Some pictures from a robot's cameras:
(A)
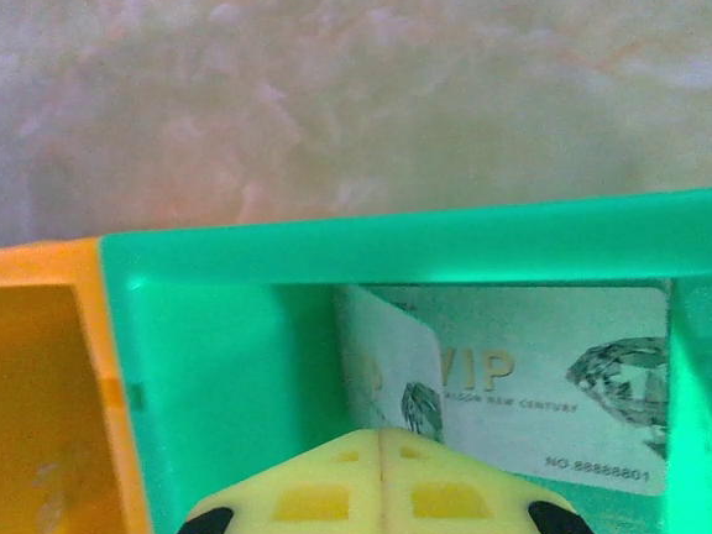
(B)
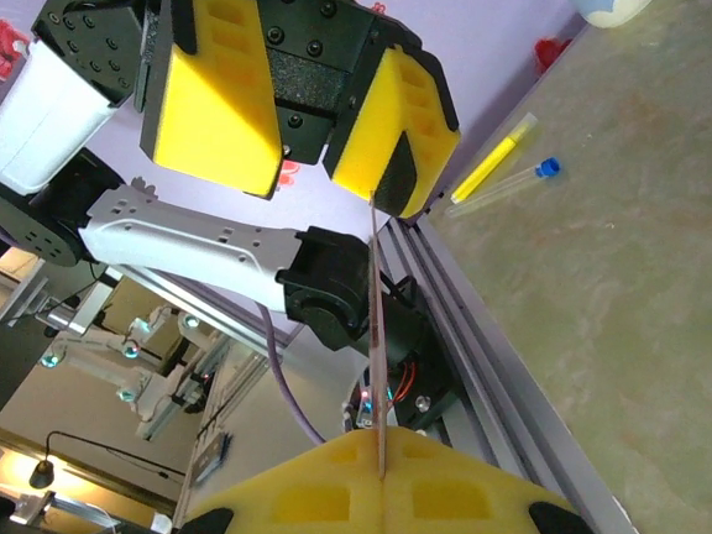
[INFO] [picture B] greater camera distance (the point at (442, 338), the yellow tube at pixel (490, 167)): The yellow tube at pixel (490, 167).
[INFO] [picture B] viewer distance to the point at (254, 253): 408 millimetres.
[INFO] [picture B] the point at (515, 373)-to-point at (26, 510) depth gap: 2225 millimetres.
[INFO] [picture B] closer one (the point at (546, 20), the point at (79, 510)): The point at (546, 20).
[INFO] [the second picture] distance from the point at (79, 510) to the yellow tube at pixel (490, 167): 3504 millimetres.
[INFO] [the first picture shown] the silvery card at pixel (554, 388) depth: 123 millimetres.
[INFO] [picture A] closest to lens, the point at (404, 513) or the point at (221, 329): The point at (404, 513).
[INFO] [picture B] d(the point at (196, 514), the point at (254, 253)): 353 millimetres.
